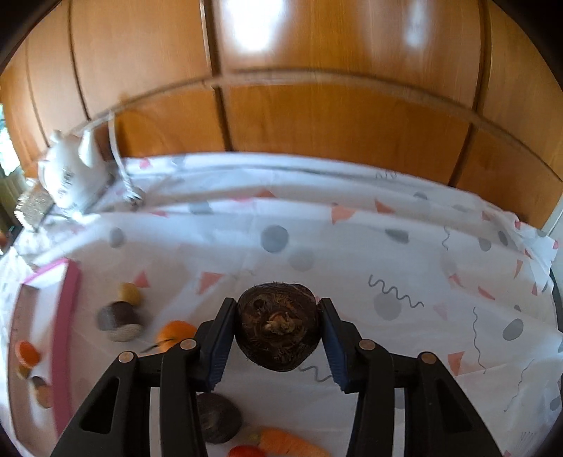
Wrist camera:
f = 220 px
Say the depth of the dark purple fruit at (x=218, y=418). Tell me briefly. Roughly 10.9 cm.
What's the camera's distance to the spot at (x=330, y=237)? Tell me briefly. It's roughly 22.4 cm from the lens.
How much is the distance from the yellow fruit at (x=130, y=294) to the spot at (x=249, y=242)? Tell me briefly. About 14.0 cm apart.
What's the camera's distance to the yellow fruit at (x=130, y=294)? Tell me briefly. Estimated at 17.7 cm.
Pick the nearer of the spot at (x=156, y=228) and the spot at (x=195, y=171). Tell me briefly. Pretty sure it's the spot at (x=156, y=228).
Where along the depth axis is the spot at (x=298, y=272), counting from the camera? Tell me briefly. Its depth is about 21.2 cm.
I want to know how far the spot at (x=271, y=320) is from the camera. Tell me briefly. The camera is 9.5 cm from the spot at (x=271, y=320).
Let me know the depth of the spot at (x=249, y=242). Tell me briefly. It's about 23.4 cm away.
